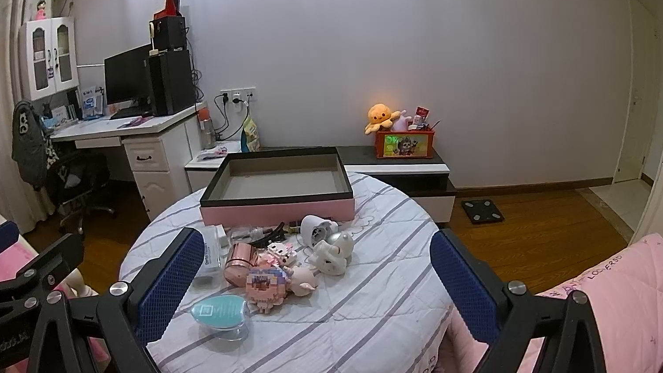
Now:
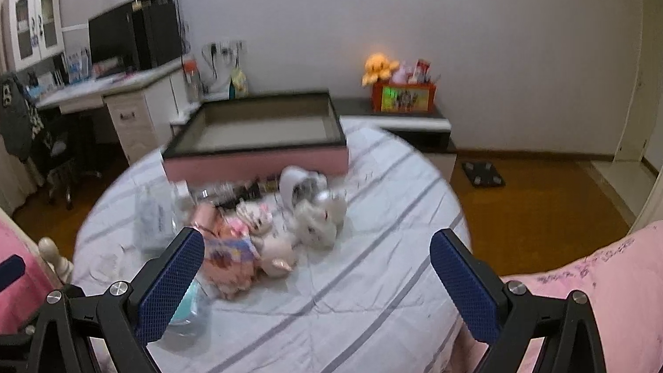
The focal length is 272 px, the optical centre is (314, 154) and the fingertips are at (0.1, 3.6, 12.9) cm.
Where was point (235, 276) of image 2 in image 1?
[272, 295]
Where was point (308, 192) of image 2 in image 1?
[324, 234]
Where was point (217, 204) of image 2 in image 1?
[250, 243]
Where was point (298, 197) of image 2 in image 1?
[316, 239]
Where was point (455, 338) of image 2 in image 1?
[441, 340]
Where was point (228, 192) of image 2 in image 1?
[259, 233]
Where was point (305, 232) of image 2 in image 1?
[323, 264]
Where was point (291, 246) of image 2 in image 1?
[313, 274]
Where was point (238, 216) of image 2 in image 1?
[269, 252]
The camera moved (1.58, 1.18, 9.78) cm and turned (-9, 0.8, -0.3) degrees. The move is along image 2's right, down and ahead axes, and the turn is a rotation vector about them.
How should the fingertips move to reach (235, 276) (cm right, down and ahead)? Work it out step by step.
In image 1: (272, 295)
Lens distortion: too large to triangulate
Depth by eye ≈ 22.4 cm
Right of the camera ≈ -7.3 cm
Down from the camera ≈ 11.2 cm
From the fingertips = (right, down, depth) - fingertips = (-7.3, 11.2, 22.4) - (0.1, 3.6, 12.9) = (-7.4, 7.6, 9.5) cm
Would closing now pinch that exact spot? no
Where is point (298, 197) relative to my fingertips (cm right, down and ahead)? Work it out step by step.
In image 1: (316, 239)
Lens distortion: small
With the camera's turn undone = (316, 239) rotated by (9, -0.8, 0.3) degrees = (312, 194)
Disparity in x = 312 - 298 = 14 px
Pixels from centre = 312 - 314 = -2 px
Depth = (focal length * move right - pixels from centre * move ahead) / disparity = (272 * 1.58 - (-2) * 9.78) / 14 = (429.76 - (-19.56)) / 14 = 449.32 / 14 = 32.1 cm
Right of the camera ≈ -2.0 cm
Down from the camera ≈ 5.2 cm
From the fingertips = (right, down, depth) - fingertips = (-2.0, 5.2, 32.1) - (0.1, 3.6, 12.9) = (-2.1, 1.6, 19.2) cm
Would closing now pinch that exact spot? no
